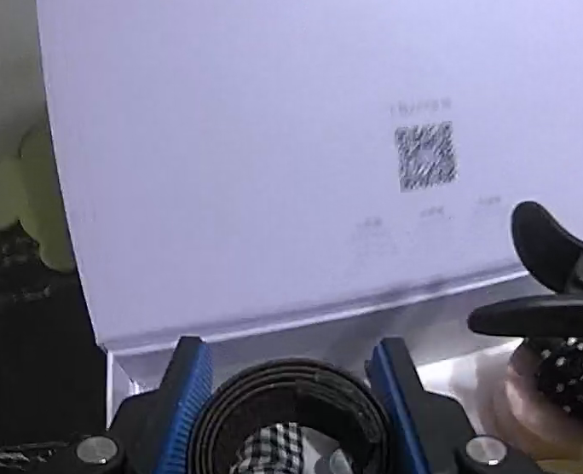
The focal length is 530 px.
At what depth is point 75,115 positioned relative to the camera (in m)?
0.144

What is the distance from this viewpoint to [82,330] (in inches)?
9.13

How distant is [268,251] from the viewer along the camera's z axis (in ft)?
0.517

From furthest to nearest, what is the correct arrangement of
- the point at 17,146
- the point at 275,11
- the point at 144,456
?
1. the point at 17,146
2. the point at 275,11
3. the point at 144,456

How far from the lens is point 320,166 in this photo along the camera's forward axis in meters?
0.154

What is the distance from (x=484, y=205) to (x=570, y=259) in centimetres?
4.9

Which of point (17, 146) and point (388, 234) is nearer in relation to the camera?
point (388, 234)

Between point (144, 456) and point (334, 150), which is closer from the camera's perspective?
point (144, 456)

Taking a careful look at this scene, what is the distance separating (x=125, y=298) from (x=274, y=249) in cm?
4.9

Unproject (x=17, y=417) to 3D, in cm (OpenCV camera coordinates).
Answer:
(-12.3, 8.3, 20.4)

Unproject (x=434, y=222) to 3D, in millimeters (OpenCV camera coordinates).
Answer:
(45, -4, 161)

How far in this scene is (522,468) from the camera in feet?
0.234

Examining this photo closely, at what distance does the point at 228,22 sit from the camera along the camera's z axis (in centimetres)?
14.2

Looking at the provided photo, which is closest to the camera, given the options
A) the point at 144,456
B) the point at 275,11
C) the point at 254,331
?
the point at 144,456

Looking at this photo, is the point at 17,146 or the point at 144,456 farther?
the point at 17,146

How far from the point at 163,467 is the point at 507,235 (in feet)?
0.436

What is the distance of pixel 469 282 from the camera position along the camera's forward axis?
16.8cm

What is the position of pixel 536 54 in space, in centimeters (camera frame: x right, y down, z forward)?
(8.2, -6.0, 15.3)

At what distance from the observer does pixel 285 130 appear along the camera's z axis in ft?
0.494

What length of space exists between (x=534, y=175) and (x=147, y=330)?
5.37 inches

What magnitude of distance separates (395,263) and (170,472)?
10.3 cm

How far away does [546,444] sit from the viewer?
0.163 m

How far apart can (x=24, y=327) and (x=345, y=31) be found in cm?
20.2
